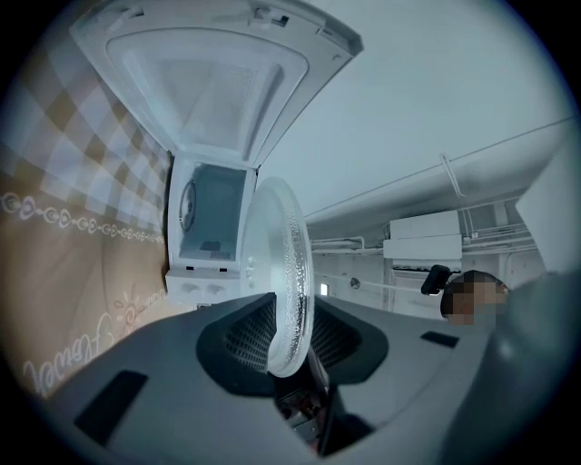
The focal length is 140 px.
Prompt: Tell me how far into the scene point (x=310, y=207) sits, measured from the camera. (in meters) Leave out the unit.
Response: 1.836

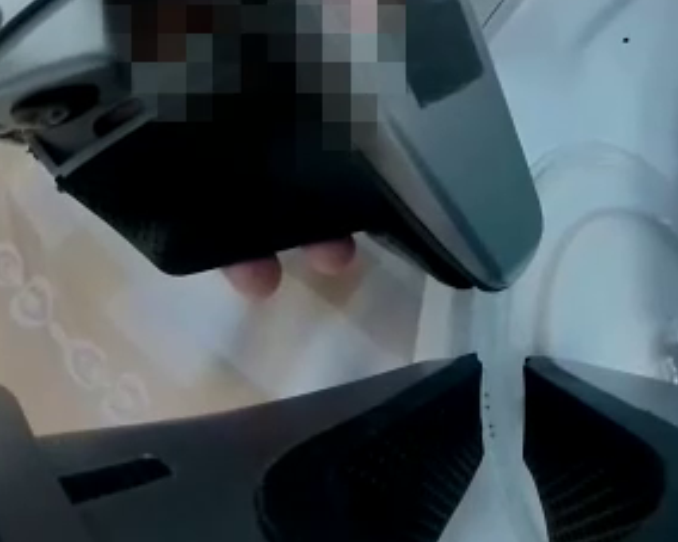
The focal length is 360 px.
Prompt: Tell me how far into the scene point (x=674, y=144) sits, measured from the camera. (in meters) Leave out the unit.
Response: 0.162

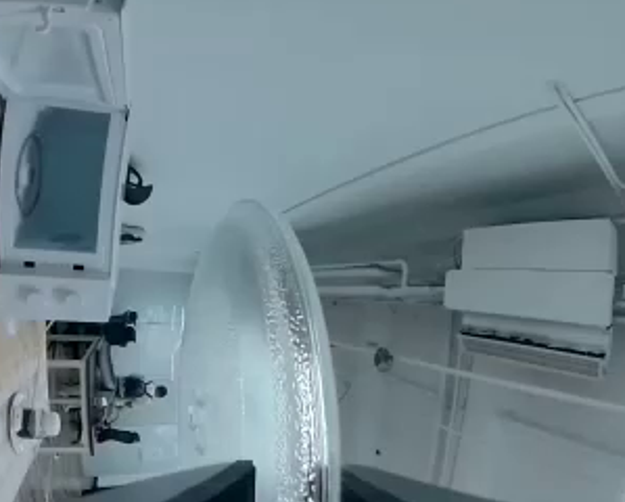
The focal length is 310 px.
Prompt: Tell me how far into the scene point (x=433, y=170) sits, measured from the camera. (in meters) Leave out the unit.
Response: 1.575

